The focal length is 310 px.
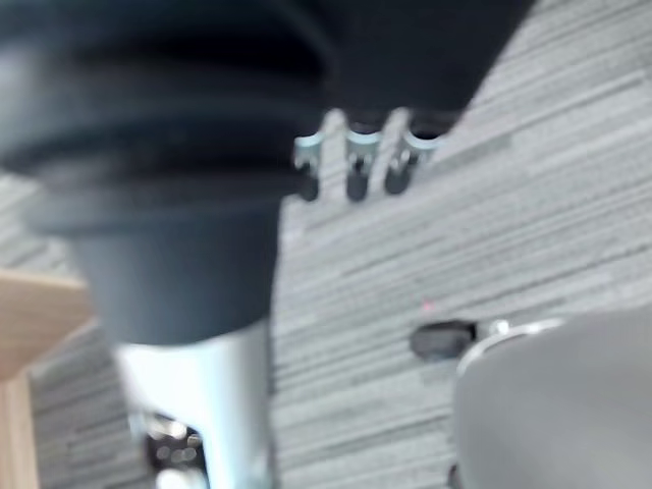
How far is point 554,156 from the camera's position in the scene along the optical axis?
23.44 inches

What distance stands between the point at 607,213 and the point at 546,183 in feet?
0.369

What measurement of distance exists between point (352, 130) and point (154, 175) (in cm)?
10.4

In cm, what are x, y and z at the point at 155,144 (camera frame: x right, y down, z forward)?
(-3.3, -2.3, 6.2)

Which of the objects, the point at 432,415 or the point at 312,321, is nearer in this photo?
the point at 432,415

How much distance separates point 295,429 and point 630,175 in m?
0.795

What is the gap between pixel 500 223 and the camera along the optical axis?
59.7cm

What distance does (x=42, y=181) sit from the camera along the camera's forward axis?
0.233 ft

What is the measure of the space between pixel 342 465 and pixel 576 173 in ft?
2.322

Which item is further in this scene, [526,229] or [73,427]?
[73,427]

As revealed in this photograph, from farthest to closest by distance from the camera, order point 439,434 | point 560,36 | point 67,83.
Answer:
1. point 560,36
2. point 439,434
3. point 67,83

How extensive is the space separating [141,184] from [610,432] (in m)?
0.244

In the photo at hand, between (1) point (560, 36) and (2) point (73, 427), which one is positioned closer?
(1) point (560, 36)

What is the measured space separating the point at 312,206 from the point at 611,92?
0.640 metres

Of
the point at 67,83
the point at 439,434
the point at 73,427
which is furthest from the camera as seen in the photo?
the point at 73,427

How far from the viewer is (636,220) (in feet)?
1.762

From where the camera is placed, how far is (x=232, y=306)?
0.080 metres

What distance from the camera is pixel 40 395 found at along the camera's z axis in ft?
2.676

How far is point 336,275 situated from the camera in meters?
0.663

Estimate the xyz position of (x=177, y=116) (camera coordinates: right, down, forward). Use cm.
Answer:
(-2.0, -2.0, 4.4)

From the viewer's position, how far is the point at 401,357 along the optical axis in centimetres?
59.3

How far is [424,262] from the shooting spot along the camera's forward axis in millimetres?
620

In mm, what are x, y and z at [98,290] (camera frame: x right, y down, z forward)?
(-62, 10, 86)
